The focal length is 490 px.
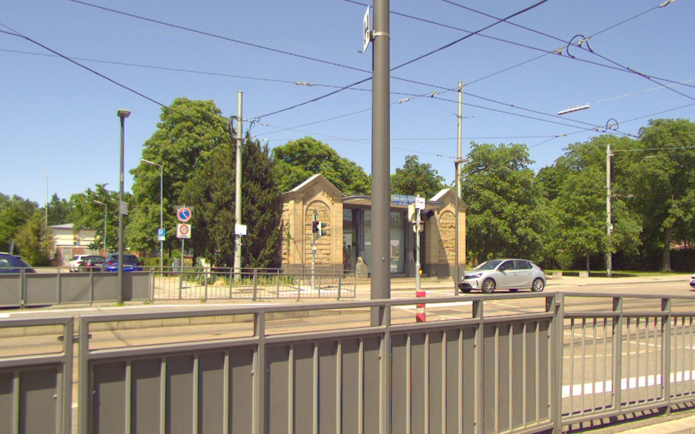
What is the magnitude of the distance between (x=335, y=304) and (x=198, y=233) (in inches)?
536

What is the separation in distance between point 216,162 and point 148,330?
648 inches

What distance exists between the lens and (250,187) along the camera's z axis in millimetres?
23651

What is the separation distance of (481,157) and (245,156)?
18079 millimetres

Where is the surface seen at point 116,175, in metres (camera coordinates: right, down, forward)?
(-5.70, -1.00, 11.88)

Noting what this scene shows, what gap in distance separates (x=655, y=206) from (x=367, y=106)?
52.0m

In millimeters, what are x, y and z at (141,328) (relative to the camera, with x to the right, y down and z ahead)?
(-4064, 2110, 9286)

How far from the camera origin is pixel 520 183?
35097 mm

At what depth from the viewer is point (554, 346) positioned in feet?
26.1

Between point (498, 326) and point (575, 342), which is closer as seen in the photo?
point (575, 342)

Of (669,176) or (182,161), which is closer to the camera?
(182,161)

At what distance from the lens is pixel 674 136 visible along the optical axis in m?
46.3

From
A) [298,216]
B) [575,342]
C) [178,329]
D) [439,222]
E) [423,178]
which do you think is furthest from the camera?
[423,178]

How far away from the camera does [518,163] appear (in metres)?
35.4

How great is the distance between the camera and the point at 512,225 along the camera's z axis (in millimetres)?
32539

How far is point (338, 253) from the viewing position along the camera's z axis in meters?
25.2

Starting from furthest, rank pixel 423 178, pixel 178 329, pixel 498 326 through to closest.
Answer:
pixel 423 178 > pixel 498 326 > pixel 178 329

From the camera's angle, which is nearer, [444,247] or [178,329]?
[178,329]

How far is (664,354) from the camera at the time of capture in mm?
7114

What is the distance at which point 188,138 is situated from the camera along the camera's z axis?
36.9 meters

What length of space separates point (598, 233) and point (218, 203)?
3063 centimetres

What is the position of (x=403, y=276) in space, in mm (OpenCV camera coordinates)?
(3115, 3218, 27178)

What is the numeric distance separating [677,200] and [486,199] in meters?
25.1
